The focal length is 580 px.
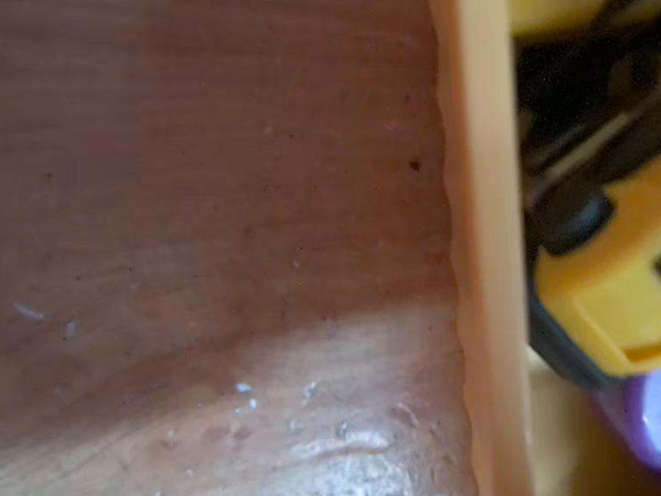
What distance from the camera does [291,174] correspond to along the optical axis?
0.13 meters

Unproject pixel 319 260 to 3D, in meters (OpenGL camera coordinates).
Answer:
(-0.001, -0.003, -0.133)

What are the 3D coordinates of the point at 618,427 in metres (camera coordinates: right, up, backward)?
(0.063, -0.037, -0.114)

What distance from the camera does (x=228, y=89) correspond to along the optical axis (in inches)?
5.05

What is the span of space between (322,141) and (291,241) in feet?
0.07

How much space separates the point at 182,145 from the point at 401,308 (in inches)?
2.13

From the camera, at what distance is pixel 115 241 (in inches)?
5.17

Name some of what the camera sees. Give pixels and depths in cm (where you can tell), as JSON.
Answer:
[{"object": "storage box", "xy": [481, 274]}, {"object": "wooden table", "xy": [3, 274], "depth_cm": 13.1}]

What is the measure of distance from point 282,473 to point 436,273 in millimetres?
57

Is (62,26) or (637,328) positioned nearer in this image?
(637,328)

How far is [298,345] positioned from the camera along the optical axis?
0.14m

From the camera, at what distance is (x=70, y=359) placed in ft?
0.44

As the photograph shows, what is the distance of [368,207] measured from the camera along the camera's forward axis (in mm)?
132

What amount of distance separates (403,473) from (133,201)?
8.2cm

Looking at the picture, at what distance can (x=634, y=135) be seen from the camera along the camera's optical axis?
0.09m

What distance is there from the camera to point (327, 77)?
129 millimetres
